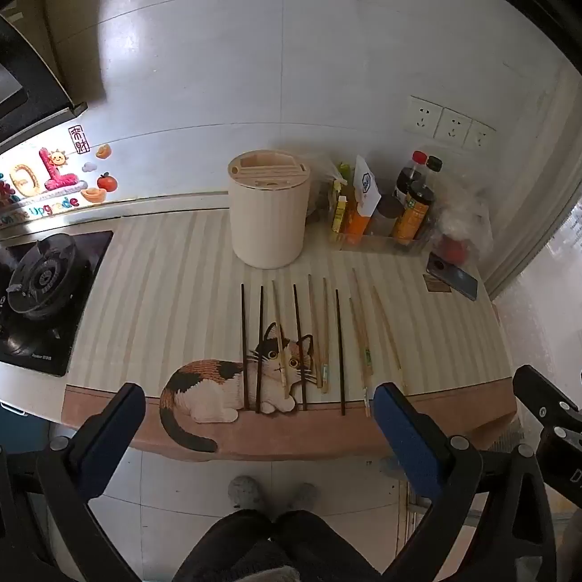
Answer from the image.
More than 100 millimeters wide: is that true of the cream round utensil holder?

yes

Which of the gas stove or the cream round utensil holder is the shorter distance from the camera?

cream round utensil holder

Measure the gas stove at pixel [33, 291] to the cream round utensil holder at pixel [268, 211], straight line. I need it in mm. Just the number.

557

